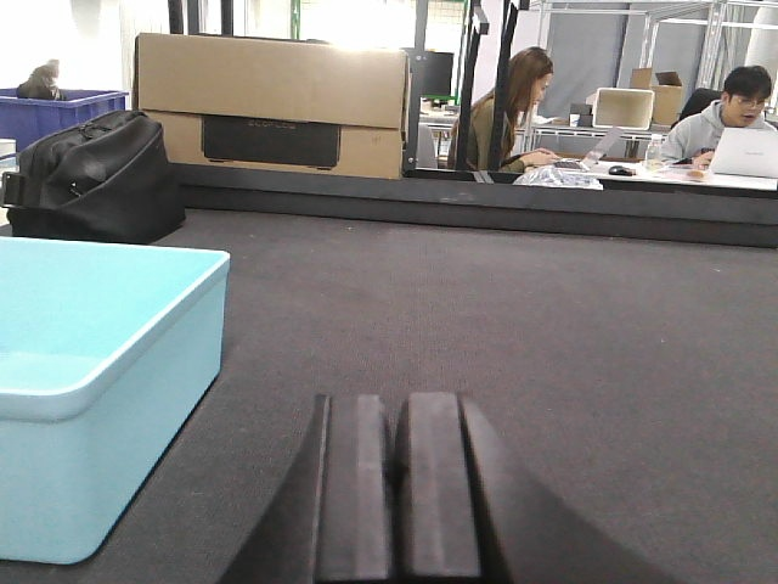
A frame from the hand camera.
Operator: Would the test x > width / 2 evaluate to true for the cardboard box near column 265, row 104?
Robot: No.
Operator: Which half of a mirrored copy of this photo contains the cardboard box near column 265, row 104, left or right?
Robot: Right.
